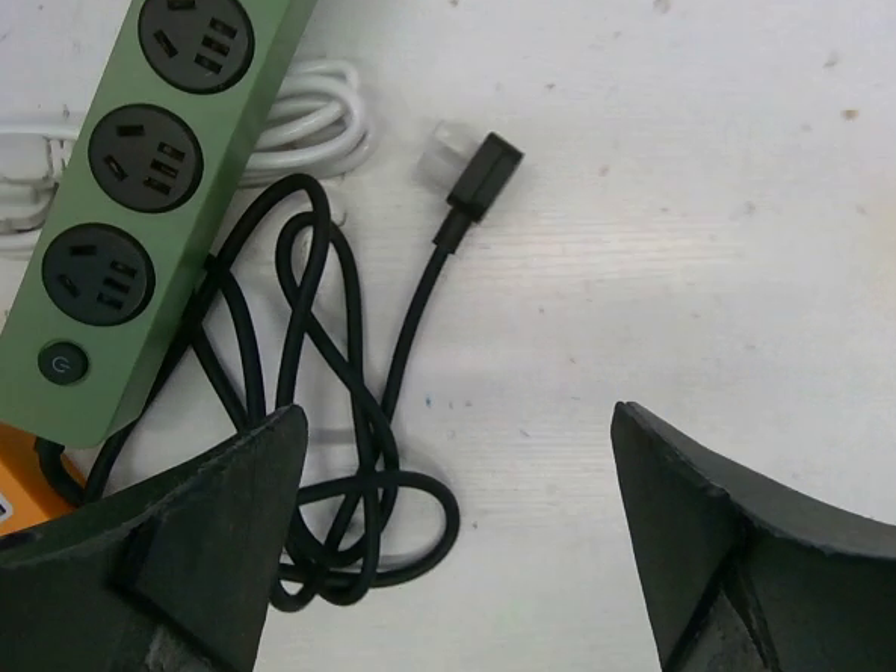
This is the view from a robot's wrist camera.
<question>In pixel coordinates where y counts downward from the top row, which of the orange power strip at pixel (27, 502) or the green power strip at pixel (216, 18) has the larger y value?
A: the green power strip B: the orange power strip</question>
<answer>B</answer>
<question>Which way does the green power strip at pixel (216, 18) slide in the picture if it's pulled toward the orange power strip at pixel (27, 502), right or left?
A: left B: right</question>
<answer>A</answer>
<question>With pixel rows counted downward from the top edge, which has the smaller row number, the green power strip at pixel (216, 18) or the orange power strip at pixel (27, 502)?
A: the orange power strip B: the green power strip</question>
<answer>B</answer>
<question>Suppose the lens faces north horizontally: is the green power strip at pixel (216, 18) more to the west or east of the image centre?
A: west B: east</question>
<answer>A</answer>
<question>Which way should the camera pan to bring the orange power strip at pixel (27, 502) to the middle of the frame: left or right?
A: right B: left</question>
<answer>B</answer>
